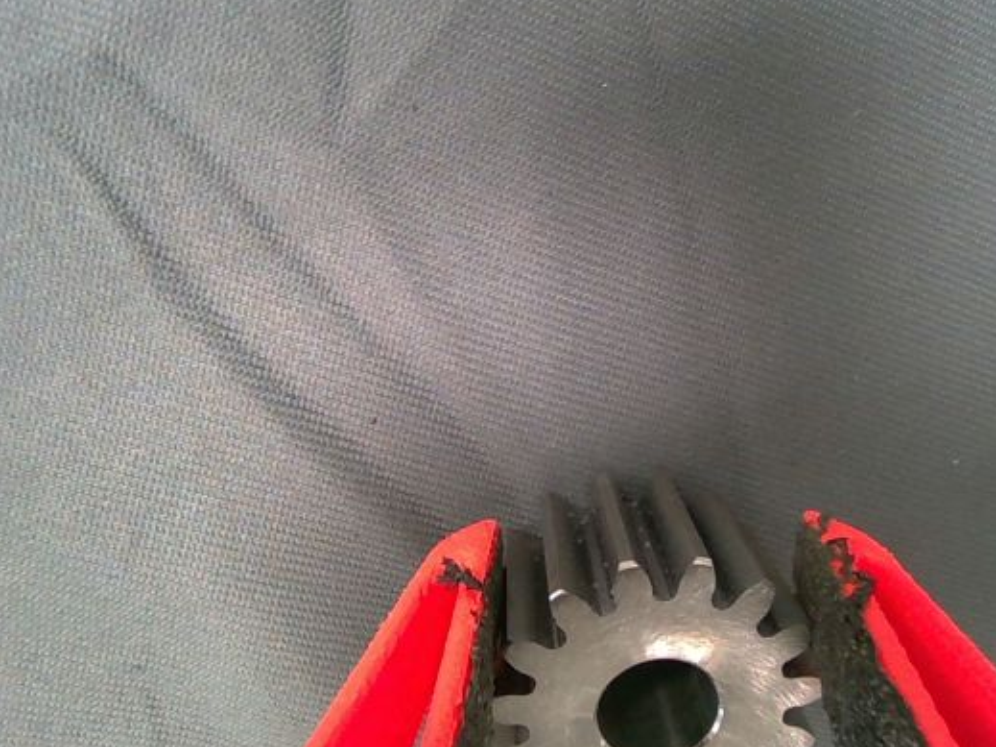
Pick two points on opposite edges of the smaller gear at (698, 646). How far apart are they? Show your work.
Real span ≈ 3.3 cm
Opposite edges: (509, 646), (805, 646)
Apparent span = 805 − 509 = 296 px
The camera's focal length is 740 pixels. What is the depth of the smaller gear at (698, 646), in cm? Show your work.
Depth = focal length × real span / apparent span = 740 × 3.3 / 296 = 8.2 cm
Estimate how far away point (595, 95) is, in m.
0.094
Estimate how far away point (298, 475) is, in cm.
10.2
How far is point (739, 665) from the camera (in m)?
0.083
